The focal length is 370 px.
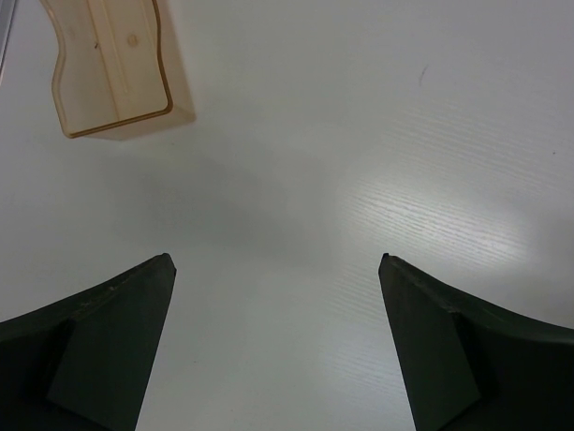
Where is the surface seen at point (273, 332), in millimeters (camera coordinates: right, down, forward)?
(-11, 103, 322)

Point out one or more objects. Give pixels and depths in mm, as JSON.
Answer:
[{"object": "amber box", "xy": [114, 63], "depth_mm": 307}]

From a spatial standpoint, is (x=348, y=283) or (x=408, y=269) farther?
(x=348, y=283)

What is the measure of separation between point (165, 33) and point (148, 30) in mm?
14

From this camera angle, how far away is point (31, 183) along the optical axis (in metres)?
0.32

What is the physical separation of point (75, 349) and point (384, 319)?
273mm

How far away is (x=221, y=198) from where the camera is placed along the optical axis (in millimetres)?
313

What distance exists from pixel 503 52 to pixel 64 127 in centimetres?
33.1

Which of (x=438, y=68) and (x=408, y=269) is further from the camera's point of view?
(x=438, y=68)

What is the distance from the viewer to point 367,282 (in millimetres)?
311

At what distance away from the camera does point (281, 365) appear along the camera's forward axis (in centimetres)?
32.4

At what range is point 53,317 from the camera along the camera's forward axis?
0.09 metres

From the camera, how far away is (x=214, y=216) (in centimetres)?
31.5

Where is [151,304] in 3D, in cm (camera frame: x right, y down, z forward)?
(-4.7, 3.0, 12.6)

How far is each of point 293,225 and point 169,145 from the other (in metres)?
0.12

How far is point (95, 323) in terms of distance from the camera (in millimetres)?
91

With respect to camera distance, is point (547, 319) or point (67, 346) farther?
point (547, 319)

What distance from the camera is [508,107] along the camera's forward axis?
289 mm
